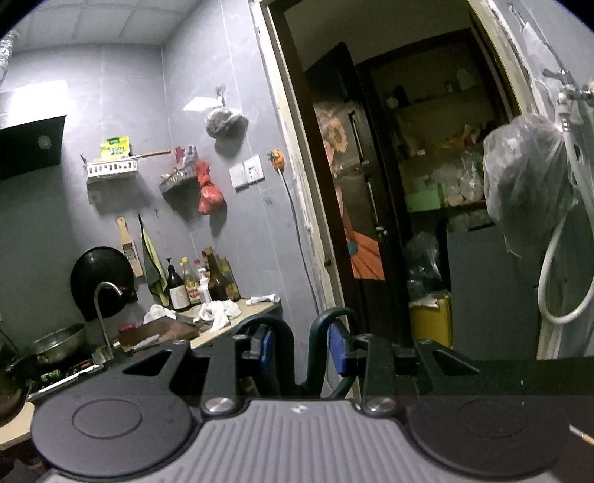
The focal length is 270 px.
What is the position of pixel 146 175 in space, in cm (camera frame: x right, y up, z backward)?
(-78.6, 42.0, -121.0)

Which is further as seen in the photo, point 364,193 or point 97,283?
point 364,193

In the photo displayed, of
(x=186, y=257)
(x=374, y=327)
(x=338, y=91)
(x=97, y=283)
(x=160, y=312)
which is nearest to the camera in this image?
(x=97, y=283)

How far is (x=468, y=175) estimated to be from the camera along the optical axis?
1.613 meters

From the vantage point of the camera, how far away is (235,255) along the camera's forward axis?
1.199 metres

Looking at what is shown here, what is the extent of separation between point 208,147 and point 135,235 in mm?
550

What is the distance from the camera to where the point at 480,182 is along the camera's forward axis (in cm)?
156.3

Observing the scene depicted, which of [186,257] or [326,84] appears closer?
[186,257]

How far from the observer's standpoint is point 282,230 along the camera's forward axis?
3.259 ft

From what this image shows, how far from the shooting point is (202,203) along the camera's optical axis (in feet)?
3.755

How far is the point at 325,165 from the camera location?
95.3cm

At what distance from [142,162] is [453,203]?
1.944 metres

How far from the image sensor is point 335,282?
965mm

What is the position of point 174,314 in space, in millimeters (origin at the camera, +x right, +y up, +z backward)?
(-588, -266, -1177)

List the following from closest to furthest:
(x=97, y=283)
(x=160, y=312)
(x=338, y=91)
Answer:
1. (x=97, y=283)
2. (x=160, y=312)
3. (x=338, y=91)

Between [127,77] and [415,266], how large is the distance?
83.17 inches

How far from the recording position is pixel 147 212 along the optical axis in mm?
1214

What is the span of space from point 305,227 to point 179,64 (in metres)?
1.190

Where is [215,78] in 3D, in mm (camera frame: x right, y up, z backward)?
(-375, 791, -994)

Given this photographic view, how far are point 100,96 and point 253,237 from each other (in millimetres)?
1166

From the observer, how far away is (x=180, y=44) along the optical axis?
42.96 inches

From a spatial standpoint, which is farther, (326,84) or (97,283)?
(326,84)

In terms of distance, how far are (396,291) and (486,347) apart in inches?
29.10
